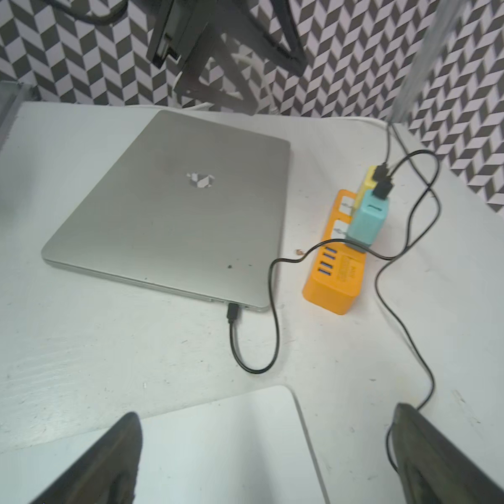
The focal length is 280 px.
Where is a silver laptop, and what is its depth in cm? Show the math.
Location: (176, 224)
Opposite edges: (96, 185), (282, 225)
Apparent size = √((282 − 96)² + (225 − 185)²) = 190 px
Physical size ≈ 23.0 cm
Distance from the camera = focal length × physical size ÷ apparent size = 280 × 23.0 ÷ 190 = 33.9 cm
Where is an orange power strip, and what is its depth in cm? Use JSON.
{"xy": [333, 284], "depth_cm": 27.2}
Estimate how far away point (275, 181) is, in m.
0.411
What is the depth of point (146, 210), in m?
0.326
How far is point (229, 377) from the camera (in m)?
0.234
